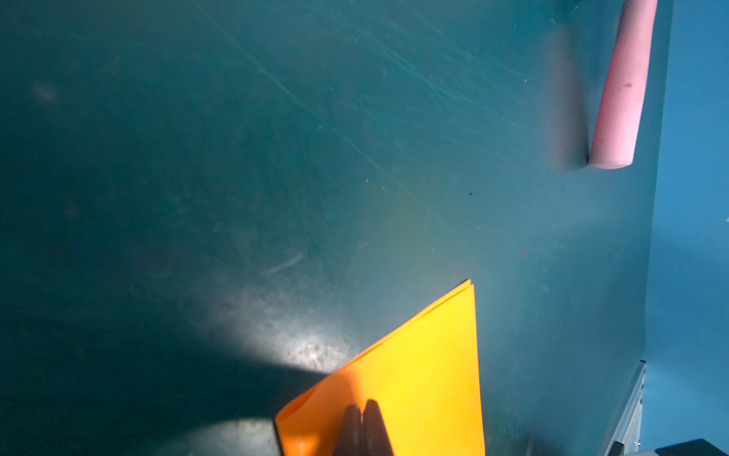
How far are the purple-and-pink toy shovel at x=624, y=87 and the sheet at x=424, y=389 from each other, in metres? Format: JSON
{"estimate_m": 0.226}

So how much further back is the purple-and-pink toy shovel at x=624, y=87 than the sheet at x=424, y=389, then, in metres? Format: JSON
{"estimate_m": 0.084}

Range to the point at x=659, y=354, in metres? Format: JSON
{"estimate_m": 0.493}

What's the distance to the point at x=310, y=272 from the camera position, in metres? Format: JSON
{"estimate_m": 0.083}

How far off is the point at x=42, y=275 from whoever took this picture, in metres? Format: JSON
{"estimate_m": 0.050}

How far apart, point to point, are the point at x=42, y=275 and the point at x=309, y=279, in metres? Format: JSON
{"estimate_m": 0.052}

